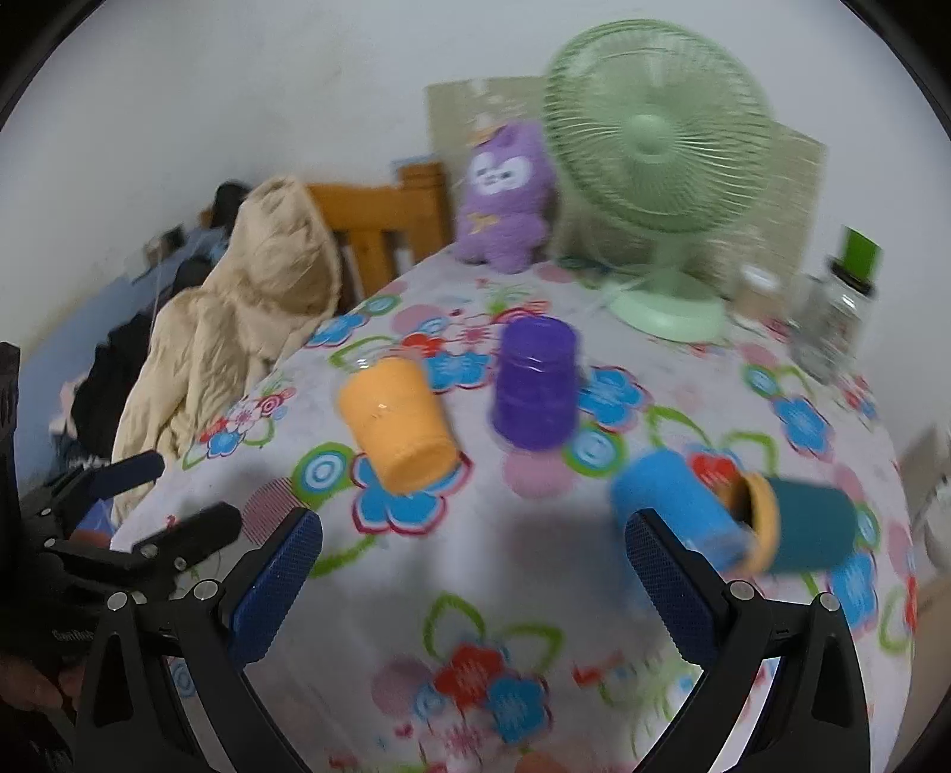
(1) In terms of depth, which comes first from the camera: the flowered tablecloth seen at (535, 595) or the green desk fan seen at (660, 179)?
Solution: The flowered tablecloth, by the look of it.
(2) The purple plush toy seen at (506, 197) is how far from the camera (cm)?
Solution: 42.0 centimetres, roughly.
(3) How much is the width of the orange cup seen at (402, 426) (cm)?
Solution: It measures about 6.1 centimetres.
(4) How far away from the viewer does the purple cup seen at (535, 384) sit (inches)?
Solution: The depth is 8.8 inches.
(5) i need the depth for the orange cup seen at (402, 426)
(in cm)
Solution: It's about 21.6 centimetres away.
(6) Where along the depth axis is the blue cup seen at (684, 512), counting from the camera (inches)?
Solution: 5.8 inches from the camera.
